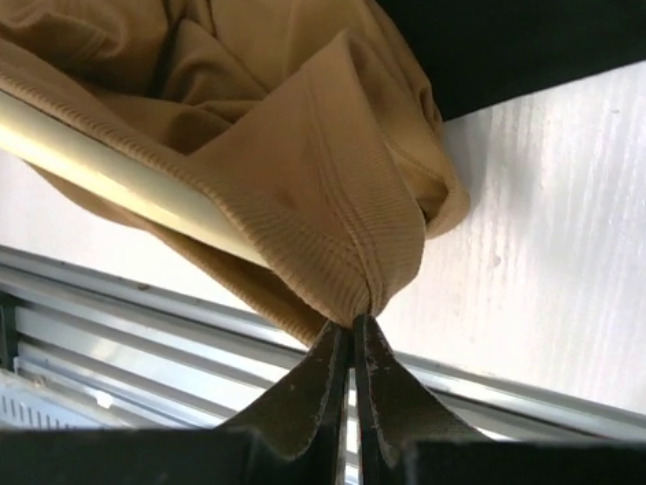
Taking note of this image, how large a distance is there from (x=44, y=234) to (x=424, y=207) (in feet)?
1.008

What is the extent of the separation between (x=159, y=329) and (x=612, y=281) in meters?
0.278

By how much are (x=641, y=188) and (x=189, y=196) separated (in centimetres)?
18.0

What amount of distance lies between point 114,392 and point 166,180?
0.299m

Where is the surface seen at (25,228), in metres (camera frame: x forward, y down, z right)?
(0.417, -0.011, -0.221)

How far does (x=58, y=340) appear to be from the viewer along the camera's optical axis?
42.2 centimetres

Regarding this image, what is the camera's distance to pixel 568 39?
210 millimetres

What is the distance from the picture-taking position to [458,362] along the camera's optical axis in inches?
10.58

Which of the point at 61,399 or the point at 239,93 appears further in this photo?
the point at 61,399

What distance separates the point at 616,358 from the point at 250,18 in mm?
235

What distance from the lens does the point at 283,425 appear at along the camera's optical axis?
0.246ft

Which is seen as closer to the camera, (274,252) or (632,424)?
(274,252)

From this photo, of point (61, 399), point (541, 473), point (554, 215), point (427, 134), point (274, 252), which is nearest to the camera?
point (541, 473)

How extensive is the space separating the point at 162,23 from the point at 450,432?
26.2 cm

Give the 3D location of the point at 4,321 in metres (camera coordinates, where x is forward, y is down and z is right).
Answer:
(0.438, 0.062, -0.249)

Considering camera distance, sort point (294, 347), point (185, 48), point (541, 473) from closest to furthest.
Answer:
point (541, 473)
point (185, 48)
point (294, 347)

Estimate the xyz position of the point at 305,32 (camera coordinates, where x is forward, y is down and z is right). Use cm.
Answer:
(24.2, -9.4, -0.8)

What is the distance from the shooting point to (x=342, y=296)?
5.47 inches

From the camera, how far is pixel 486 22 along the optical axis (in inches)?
8.69

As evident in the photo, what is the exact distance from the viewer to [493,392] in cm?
26.3

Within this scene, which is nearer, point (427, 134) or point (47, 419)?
point (427, 134)

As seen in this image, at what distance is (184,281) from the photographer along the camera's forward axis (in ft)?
1.143

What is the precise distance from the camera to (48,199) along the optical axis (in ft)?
1.303
